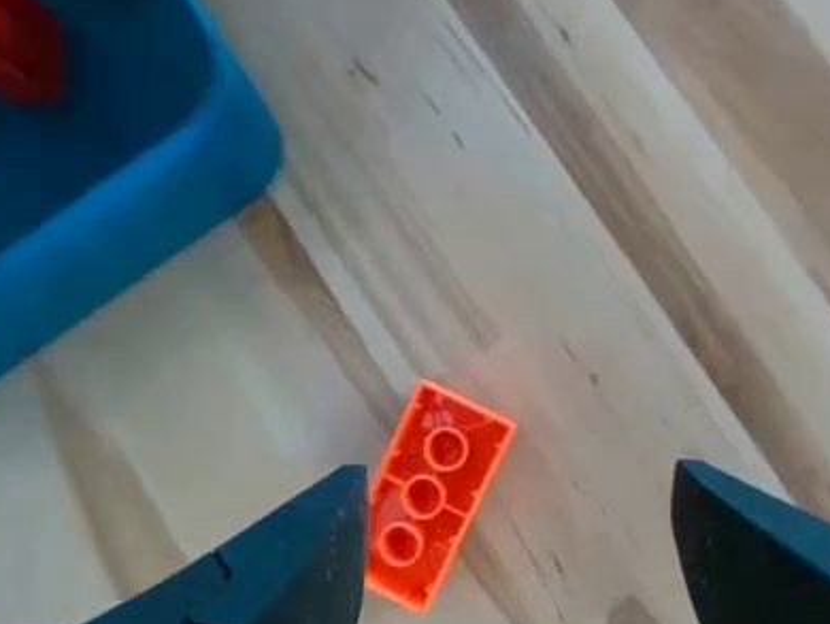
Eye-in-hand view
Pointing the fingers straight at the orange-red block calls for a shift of 0.8 in to the left and 2.1 in down.
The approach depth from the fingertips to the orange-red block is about 3.5 in.
